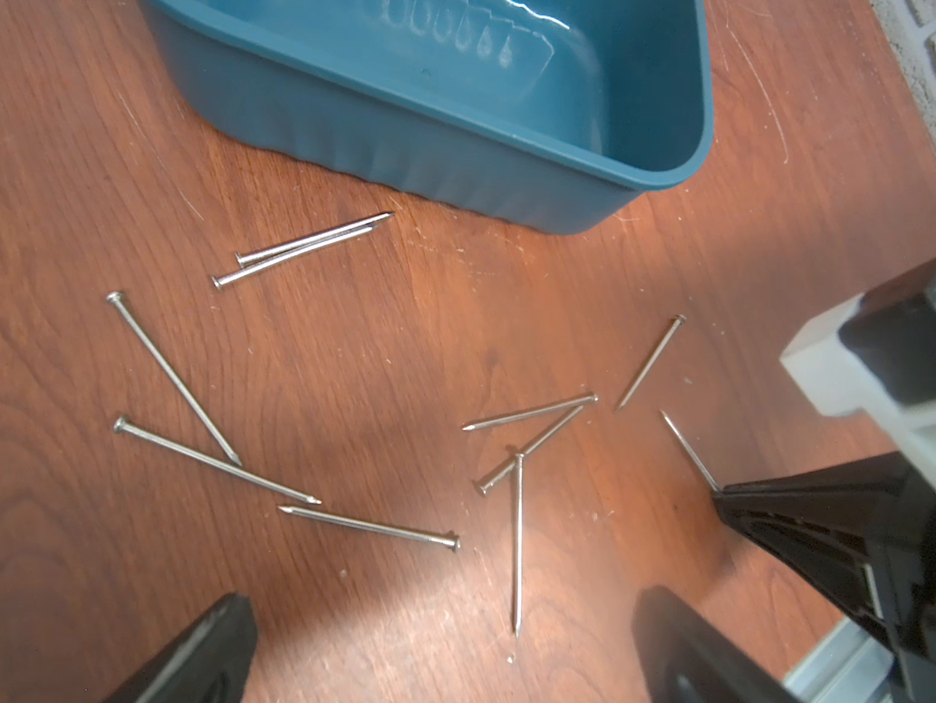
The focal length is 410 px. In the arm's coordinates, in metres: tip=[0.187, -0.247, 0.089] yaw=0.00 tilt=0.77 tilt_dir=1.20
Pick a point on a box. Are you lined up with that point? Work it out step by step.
Box: at (412, 144)
Spot straight below the gripper: (386, 545)
Error right in the image ≈ -0.003 m
Error up in the image ≈ 0.144 m
Image right, in the arm's axes = (cos(yaw), sin(yaw)) = (cos(0.00), sin(0.00)) = (1.000, 0.000)
Image up, in the arm's axes = (-sin(yaw), cos(yaw)) = (0.000, 1.000)
Move = error right × image right + error up × image up = -0.003 × (1.000, 0.000) + 0.144 × (0.000, 1.000) = (-0.003, 0.144) m
New position = tip + move = (0.187, -0.247) + (-0.003, 0.144) = (0.184, -0.103) m
Distance to move = √((-0.003)² + 0.144²) = 0.144 m
Lined up (within 0.02 m)? 0.144 ≥ 0.02, so no
